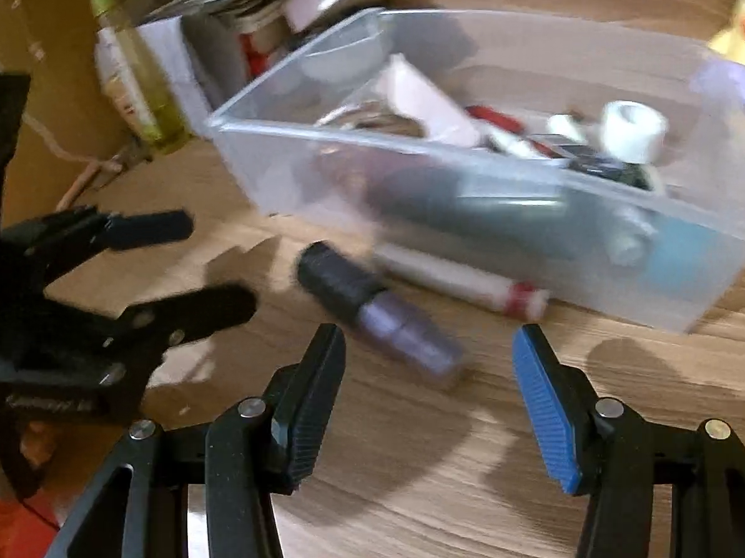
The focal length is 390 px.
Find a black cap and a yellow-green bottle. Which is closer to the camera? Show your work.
Black cap: at (338, 279), depth ≈ 16.3 cm
Yellow-green bottle: at (127, 74), depth ≈ 26.7 cm
Comparison: 16.3 < 26.7
Answer: black cap
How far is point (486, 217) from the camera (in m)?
0.143
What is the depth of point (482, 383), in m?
0.147
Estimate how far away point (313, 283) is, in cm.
16.9
